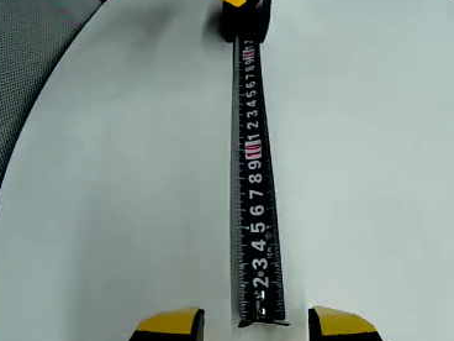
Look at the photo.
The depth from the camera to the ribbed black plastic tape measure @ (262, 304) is 0.120 metres.
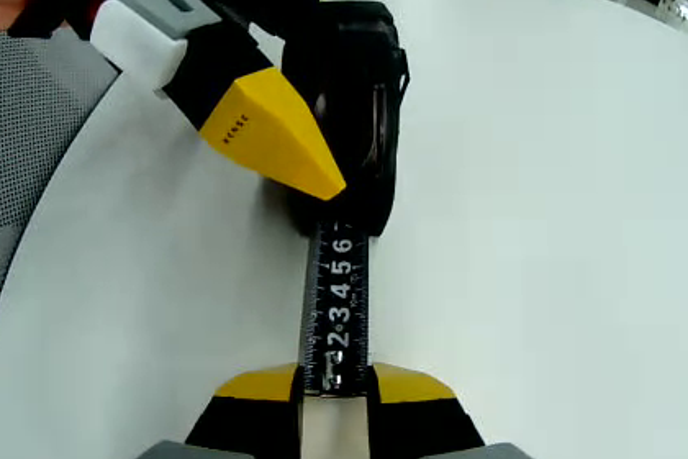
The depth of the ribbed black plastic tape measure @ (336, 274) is 0.134 metres.
